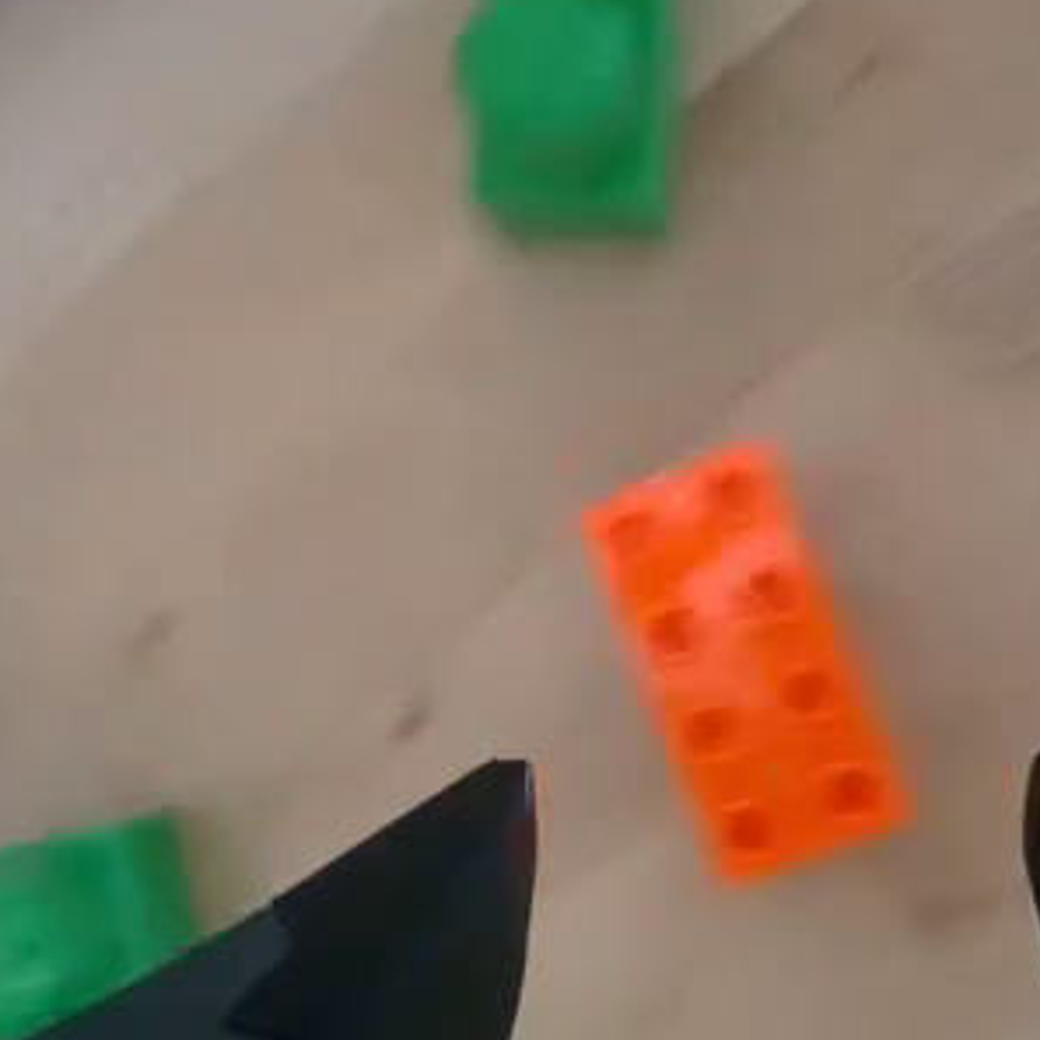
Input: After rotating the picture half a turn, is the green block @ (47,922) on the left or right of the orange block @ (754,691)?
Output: Right.
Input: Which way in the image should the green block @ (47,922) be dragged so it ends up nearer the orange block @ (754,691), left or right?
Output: Right.
